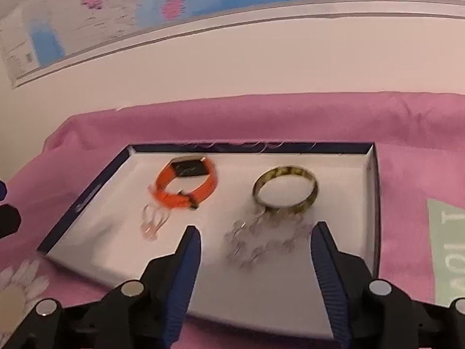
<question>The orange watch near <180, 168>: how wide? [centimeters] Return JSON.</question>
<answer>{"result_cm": 6.9}</answer>
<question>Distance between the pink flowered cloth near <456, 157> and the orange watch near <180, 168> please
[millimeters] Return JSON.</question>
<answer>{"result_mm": 296}</answer>
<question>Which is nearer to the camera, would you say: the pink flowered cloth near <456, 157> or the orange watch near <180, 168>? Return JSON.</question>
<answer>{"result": "pink flowered cloth"}</answer>
